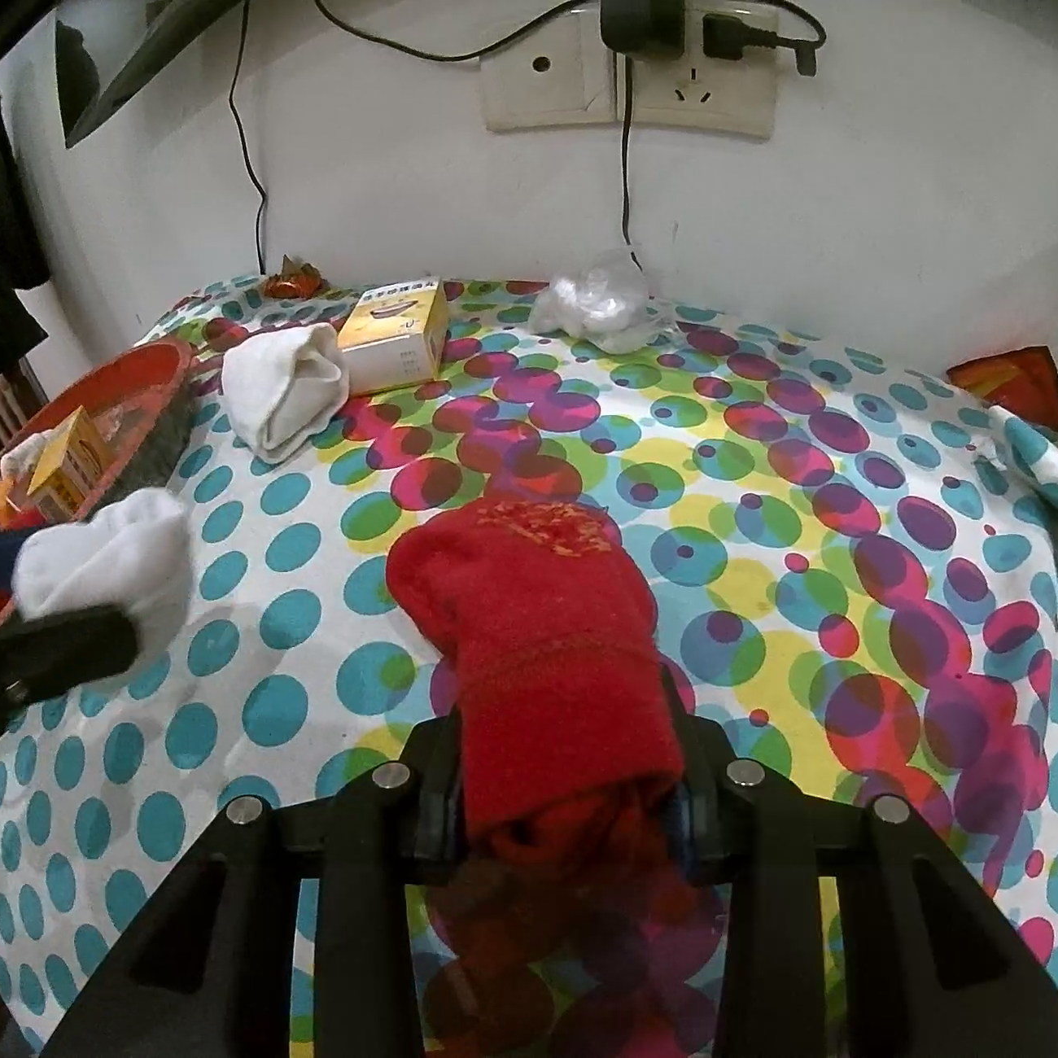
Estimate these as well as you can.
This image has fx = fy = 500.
**Judging by the image, how wide do you think the red sock is? Round it.**
~4 cm

**What depth would a depth sensor at the camera report for the yellow box at column 395, row 332? Round it.**
~22 cm

